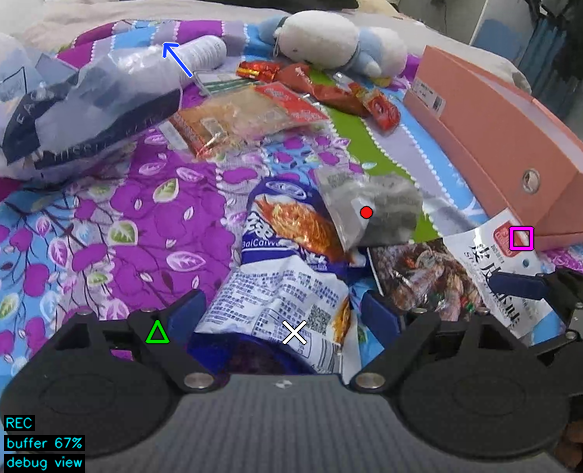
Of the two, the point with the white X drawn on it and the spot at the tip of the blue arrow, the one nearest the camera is the point with the white X drawn on it.
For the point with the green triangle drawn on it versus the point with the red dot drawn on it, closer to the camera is the point with the green triangle drawn on it.
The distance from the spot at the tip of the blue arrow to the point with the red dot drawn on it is 41.4 cm.
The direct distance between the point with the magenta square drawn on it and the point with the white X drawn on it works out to 24.5 cm.
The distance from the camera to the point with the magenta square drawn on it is 21.6 cm.
